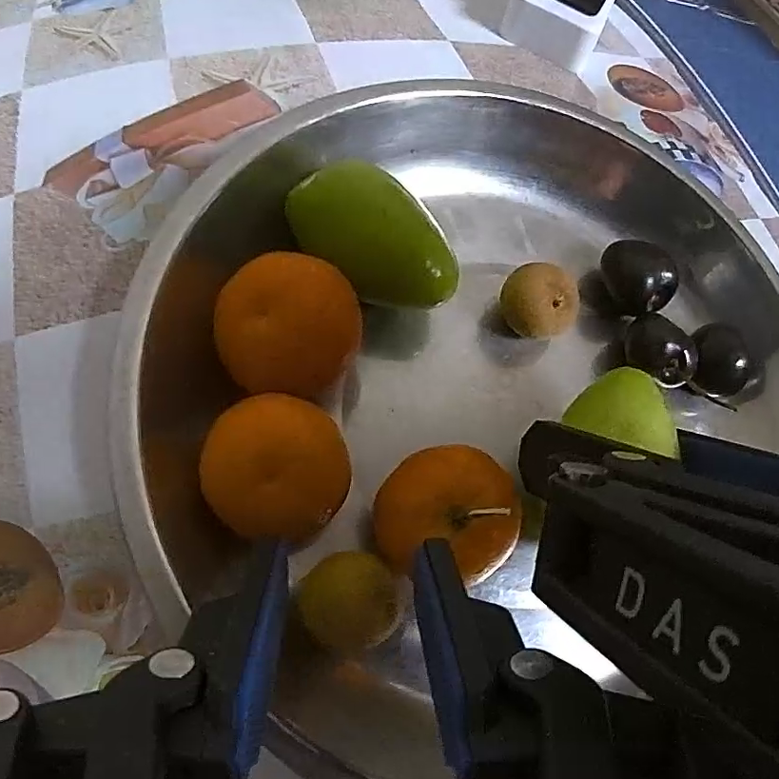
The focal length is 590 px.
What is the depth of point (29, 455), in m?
0.154
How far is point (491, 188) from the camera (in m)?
0.204
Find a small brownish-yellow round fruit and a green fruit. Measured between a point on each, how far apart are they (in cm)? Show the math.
Small brownish-yellow round fruit: at (536, 299), depth ≈ 16.9 cm
Green fruit: at (352, 217), depth ≈ 16.0 cm
Difference across the image ≈ 6.0 cm
Depth difference = 16.9 - 16.0 = 0.9 cm
Distance = sqrt(difference across the image^2 + depth difference^2) = sqrt(6.0^2 + 0.9^2) = 6.1 cm
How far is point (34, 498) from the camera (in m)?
0.150
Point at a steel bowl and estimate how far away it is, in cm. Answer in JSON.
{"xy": [521, 174], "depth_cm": 20.4}
